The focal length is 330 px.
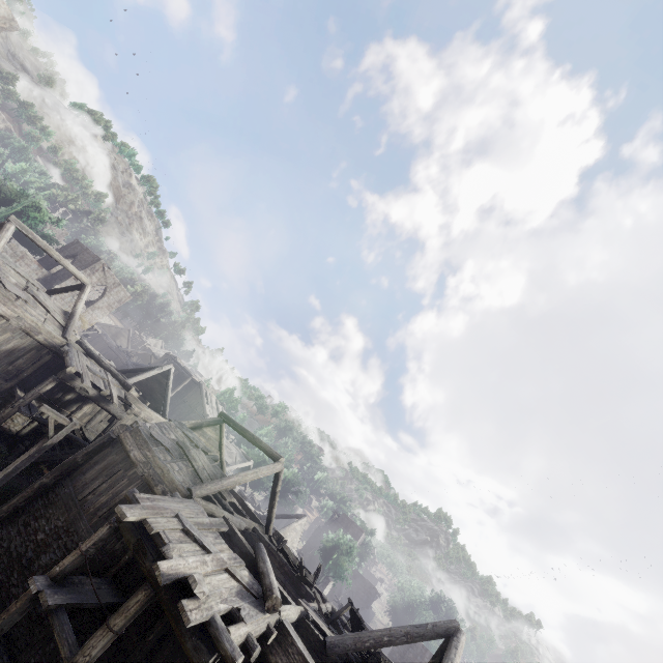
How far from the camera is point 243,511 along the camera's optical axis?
58.4 ft

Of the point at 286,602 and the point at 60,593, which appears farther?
the point at 286,602

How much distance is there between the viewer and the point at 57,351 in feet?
59.2

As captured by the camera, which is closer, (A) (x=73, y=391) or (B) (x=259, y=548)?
(B) (x=259, y=548)

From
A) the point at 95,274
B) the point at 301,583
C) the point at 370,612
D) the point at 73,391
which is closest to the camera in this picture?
the point at 301,583

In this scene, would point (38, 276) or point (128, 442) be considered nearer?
point (128, 442)

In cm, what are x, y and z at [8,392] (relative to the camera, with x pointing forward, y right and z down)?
(1705, -1659, 312)

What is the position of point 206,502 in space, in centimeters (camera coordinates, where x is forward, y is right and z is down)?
(1259, -474, 651)

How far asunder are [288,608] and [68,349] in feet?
55.6

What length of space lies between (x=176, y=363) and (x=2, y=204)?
24195 mm

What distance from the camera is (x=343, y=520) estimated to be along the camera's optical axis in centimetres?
5112

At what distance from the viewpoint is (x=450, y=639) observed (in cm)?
1102

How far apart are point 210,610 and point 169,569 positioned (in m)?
1.32

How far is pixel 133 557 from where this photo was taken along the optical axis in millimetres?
10680

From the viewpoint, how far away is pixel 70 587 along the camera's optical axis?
8805 mm

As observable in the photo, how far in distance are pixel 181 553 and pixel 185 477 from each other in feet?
15.0

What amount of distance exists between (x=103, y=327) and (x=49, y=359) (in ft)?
146

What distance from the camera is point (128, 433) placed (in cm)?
1388

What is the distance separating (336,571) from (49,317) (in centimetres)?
4021

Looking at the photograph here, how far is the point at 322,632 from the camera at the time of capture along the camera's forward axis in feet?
39.2

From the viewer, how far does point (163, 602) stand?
7.91 metres

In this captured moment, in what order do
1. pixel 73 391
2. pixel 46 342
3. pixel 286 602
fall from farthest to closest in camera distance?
pixel 73 391, pixel 46 342, pixel 286 602

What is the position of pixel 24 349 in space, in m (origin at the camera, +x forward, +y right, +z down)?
(17.02, -15.77, 0.93)
